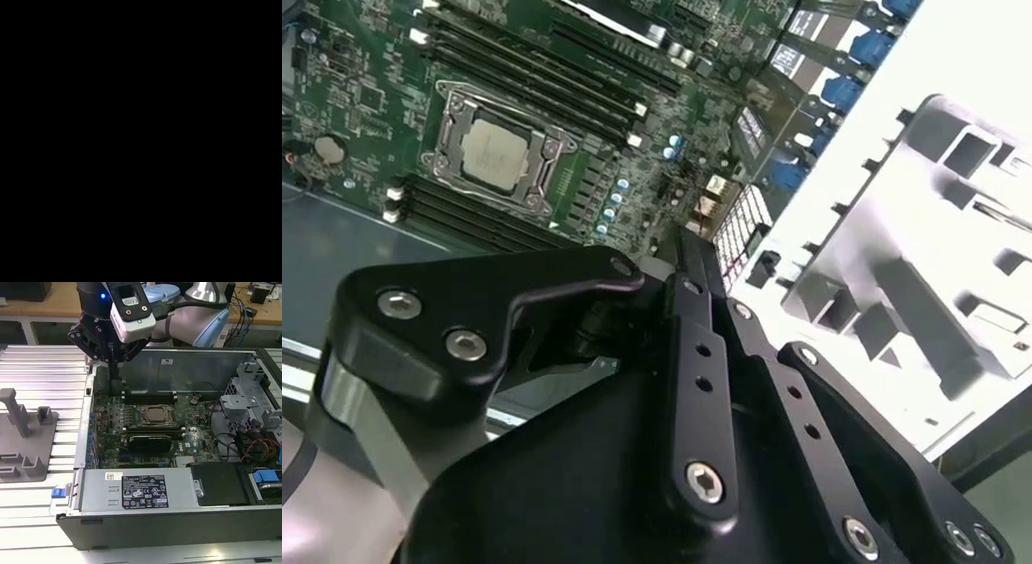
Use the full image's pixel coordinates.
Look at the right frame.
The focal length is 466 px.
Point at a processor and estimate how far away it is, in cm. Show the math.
Pixel: (499, 146)
Endpoints: (461, 141), (525, 169)
Apparent size = √((525 - 461)² + (169 - 141)²) = 70 px
Physical size ≈ 4.8 cm
Depth = focal length × physical size / apparent size = 466 × 4.8 / 70 = 32.0 cm
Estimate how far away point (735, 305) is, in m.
0.13
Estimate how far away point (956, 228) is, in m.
0.37
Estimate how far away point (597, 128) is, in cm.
32.5
